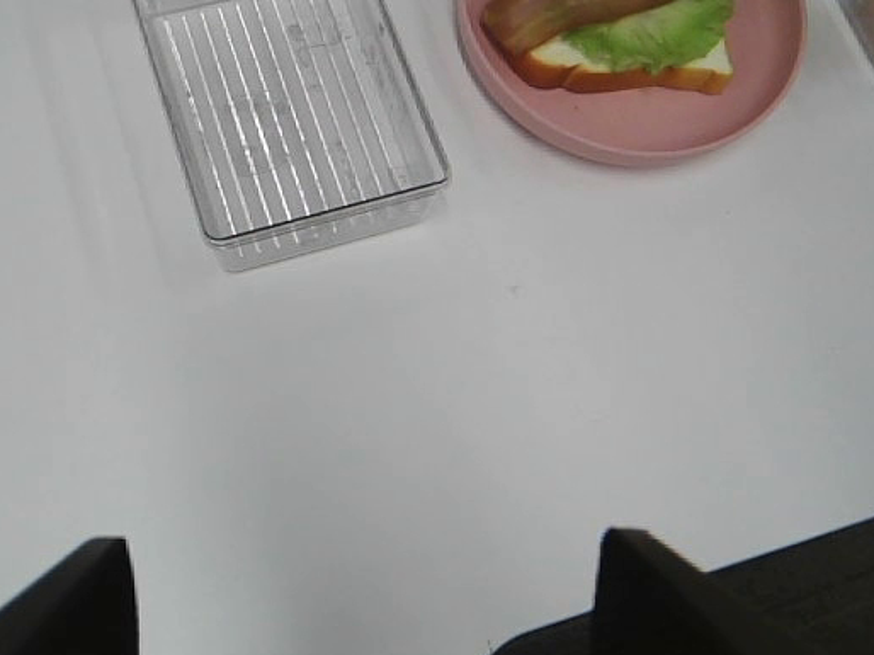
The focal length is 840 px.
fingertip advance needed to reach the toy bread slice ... 42 cm
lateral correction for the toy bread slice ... right
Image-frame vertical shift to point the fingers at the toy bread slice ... up
